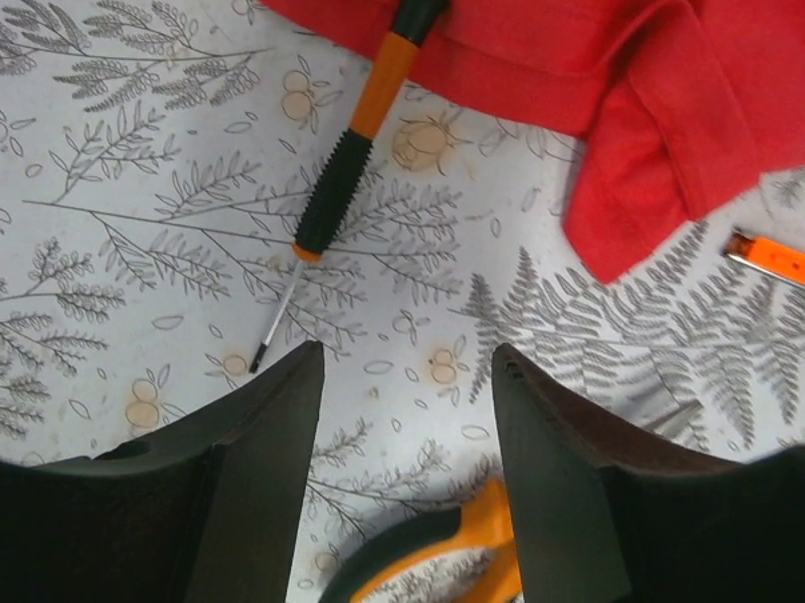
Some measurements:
Would you say the orange-handled pliers at (478,523) is left or right of the gripper?
(A) left
(B) right

(B)

Could you tell me how far to the left or right the slim screwdriver at (425,2) is from the fingers?

right 0.6 cm

Would a 4 cm advance of the TCP along its approach vector fall short of the slim screwdriver at (425,2)?
(A) No
(B) Yes

(B)

